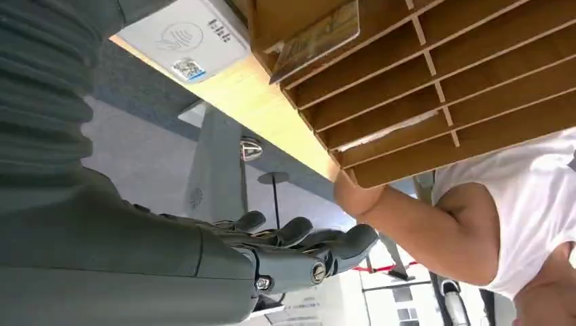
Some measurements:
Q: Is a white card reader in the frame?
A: Yes
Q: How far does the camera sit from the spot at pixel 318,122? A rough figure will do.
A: Depth: 10 in.
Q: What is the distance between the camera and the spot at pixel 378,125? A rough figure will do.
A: Its depth is about 10 in.
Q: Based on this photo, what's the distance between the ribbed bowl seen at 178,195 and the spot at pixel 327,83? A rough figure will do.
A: I don't see a ribbed bowl.
